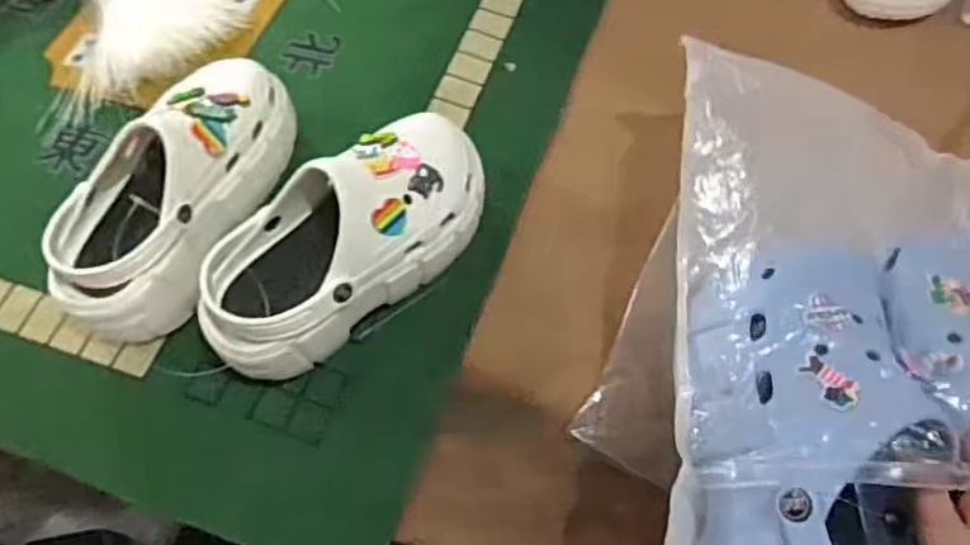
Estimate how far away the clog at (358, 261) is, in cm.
54.6
